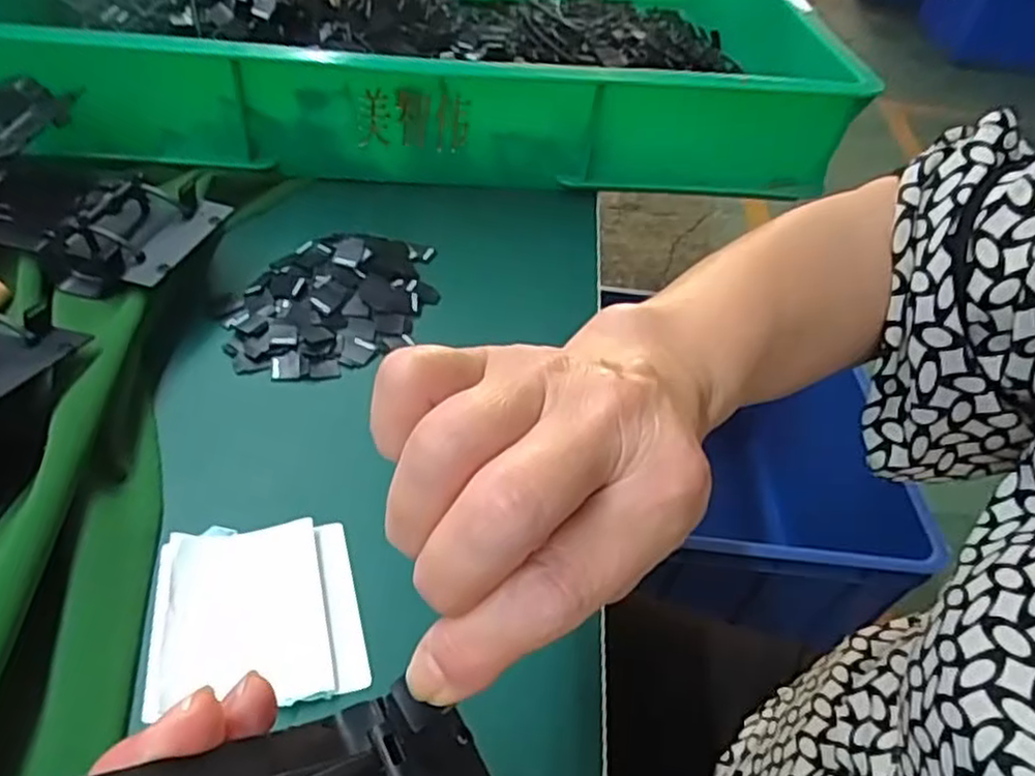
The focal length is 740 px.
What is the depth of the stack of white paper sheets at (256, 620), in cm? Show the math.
Edges: (148, 636), (365, 635)
True size ≈ 7.8 cm
Apparent size = √((365 - 148)² + (636 - 635)²) = 217 px
Distance = focal length × true size / apparent size = 740 × 7.8 / 217 = 26.6 cm
